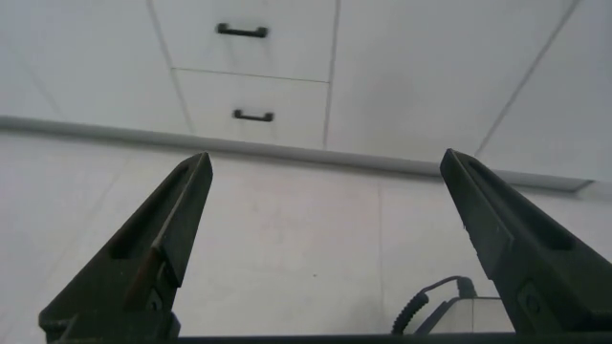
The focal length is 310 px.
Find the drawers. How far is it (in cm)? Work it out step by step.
Pixel: (254, 96)
Opposite edges: (187, 103), (325, 116)
Size in pixels = √((325 − 187)² + (116 − 103)²) = 139 px
Actual size ≈ 35.4 cm
Distance = focal length × actual size ÷ size in pixels = 310 × 35.4 ÷ 139 = 78.9 cm
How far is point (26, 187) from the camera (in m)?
0.890
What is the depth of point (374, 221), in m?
0.856
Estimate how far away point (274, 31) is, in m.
0.620
